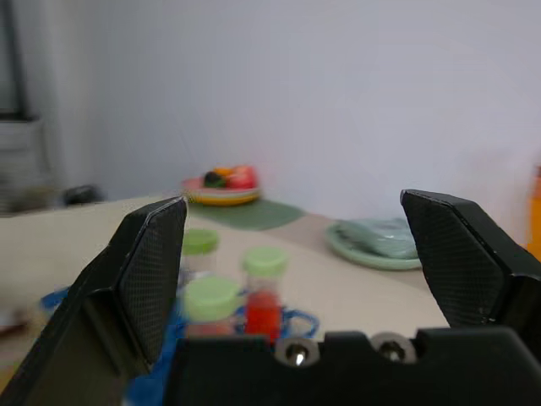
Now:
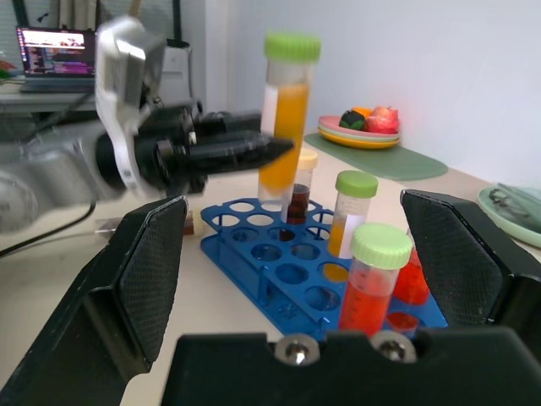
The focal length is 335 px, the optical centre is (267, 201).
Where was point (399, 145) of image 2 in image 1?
[259, 197]
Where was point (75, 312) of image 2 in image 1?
on the gripper
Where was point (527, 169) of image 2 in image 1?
[359, 204]
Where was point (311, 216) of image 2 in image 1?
hidden
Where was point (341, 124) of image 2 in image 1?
[205, 185]
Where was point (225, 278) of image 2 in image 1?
hidden
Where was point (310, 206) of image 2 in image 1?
hidden
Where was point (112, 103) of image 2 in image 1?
out of view
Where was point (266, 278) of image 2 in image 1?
hidden
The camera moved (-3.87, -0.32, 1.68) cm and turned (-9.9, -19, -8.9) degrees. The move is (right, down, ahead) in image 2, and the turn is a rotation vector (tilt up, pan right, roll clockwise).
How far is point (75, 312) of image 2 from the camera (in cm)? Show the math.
Match in image 1: it moves with the camera, so can't triangulate
Estimated depth ≈ 5.8 cm
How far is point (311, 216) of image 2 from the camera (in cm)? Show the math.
Match in image 1: hidden, so can't triangulate
Estimated depth ≈ 36.5 cm
